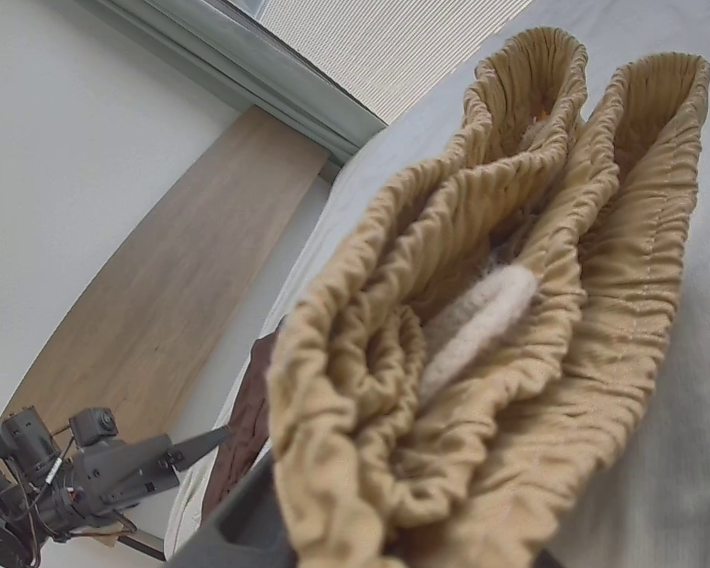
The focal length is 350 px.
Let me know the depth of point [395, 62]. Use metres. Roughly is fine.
1.09

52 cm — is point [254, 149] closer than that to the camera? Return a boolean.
false

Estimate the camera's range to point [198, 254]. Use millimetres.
1025

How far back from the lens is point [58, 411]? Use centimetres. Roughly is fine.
71

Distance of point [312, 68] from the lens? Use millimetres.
1171

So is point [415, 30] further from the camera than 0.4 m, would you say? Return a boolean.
true

